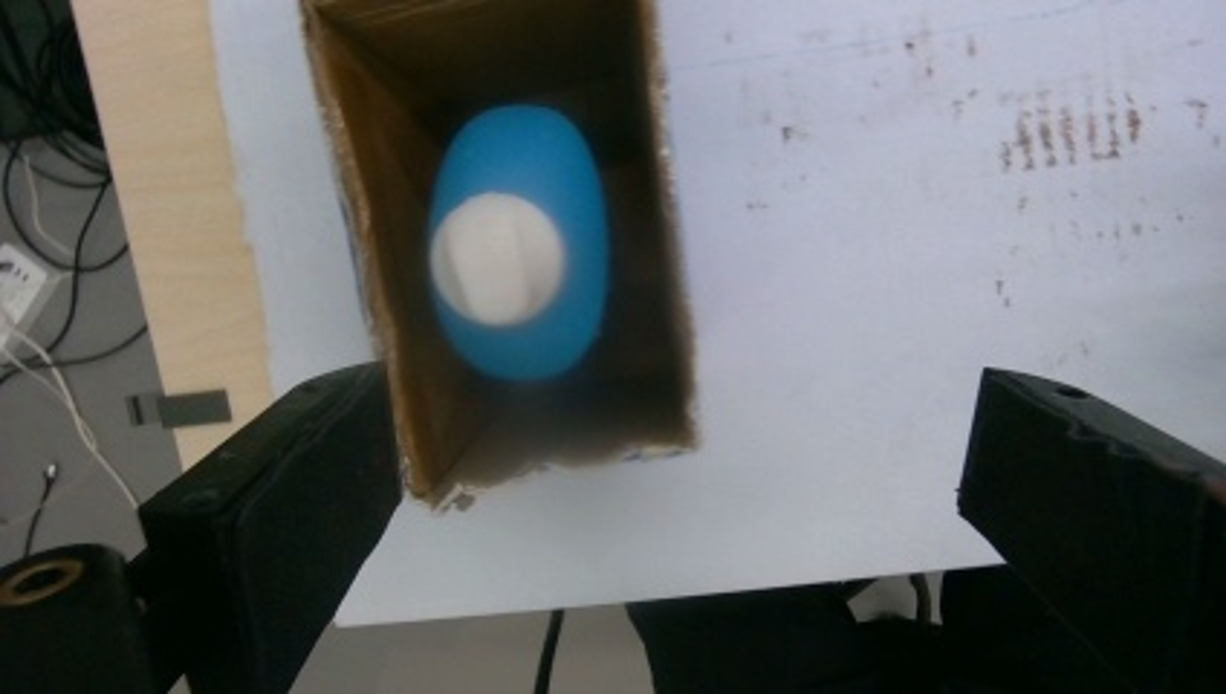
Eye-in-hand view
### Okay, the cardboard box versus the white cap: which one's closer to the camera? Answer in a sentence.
The nearer one is the white cap.

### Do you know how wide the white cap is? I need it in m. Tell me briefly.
0.033 m or so.

